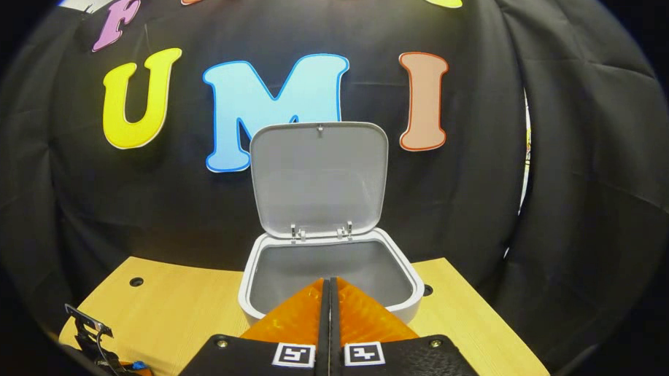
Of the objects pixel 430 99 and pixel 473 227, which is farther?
pixel 473 227

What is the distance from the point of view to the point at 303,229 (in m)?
0.35

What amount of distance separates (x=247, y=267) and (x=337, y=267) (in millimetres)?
178

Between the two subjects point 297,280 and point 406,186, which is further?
point 406,186

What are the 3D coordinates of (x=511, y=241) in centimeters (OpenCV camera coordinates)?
(57.1, 20.0, 57.0)

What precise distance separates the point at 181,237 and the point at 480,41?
1.13 meters

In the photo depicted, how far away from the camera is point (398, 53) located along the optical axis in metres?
0.47

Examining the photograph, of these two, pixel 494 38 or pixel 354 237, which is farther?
pixel 494 38

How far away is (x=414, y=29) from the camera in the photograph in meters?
0.46

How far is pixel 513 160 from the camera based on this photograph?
0.53m

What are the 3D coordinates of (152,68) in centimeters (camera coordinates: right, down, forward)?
(-47.9, -35.6, 38.8)

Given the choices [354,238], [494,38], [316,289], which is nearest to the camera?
[316,289]

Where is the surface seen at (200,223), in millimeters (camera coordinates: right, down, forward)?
(-361, 112, 552)

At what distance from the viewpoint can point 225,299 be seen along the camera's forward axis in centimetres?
50.3

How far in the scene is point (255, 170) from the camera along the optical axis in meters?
0.30

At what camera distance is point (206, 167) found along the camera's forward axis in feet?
1.65

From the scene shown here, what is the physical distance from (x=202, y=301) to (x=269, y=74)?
671 mm

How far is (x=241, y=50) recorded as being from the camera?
0.43 m

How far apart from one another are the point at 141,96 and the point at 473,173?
3.145 feet

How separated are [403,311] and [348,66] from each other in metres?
0.54

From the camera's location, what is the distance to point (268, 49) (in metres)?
0.44

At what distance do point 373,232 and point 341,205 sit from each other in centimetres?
7.7

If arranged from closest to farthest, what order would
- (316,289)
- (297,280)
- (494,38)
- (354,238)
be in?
(316,289) < (354,238) < (297,280) < (494,38)
